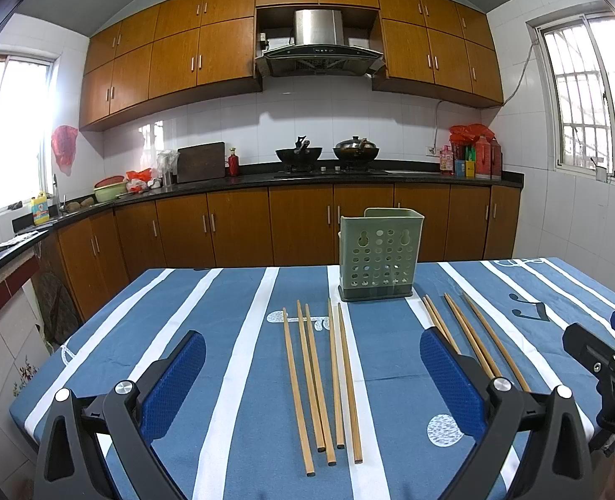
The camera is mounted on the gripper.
| which nearer the surface at column 199, row 141 or the surface at column 364, row 240 | the surface at column 364, row 240 |
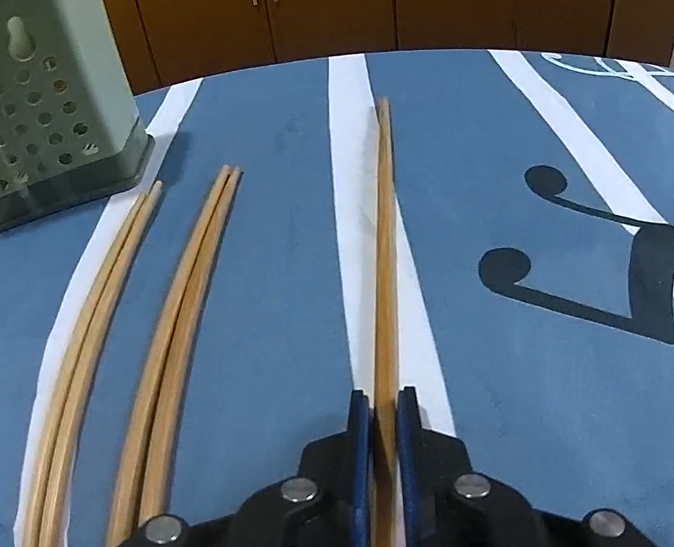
| which nearer the surface at column 286, row 329 or the surface at column 103, row 69 | the surface at column 286, row 329 |
